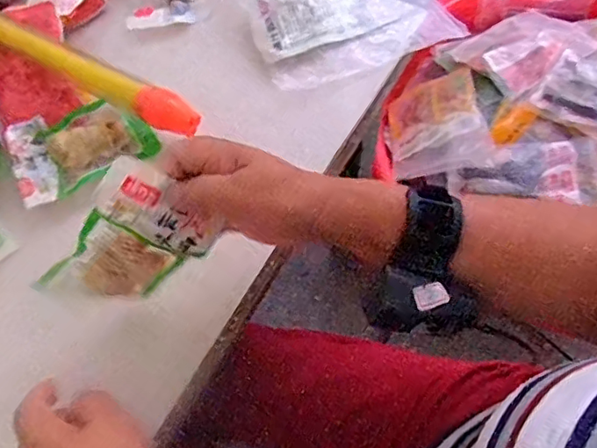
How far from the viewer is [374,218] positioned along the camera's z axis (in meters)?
0.348

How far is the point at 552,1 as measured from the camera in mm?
932

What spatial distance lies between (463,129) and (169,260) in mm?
550

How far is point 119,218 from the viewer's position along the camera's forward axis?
0.342 metres

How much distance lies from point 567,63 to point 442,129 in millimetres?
212

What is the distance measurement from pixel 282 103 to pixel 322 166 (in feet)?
0.229

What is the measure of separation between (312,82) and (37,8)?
0.262m

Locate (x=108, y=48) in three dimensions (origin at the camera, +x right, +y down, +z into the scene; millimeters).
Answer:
(-180, -166, 538)

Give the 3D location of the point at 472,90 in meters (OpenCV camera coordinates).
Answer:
(0.256, -0.196, 0.827)

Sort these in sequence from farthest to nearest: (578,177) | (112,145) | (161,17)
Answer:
(578,177)
(161,17)
(112,145)

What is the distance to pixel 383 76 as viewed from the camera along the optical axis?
507 millimetres

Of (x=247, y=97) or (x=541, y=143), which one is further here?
(x=541, y=143)

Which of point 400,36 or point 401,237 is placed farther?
point 400,36

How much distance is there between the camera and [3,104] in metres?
0.506

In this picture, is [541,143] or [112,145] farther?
[541,143]

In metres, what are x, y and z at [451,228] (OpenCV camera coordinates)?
(0.096, 0.003, 0.355)

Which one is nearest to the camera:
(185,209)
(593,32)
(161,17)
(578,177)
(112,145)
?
(185,209)

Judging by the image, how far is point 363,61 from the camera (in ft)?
1.675

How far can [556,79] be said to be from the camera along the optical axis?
2.620 ft

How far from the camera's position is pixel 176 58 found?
53.3 centimetres

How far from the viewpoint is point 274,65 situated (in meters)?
0.516

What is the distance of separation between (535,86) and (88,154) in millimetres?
622

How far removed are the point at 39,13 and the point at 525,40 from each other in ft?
2.224
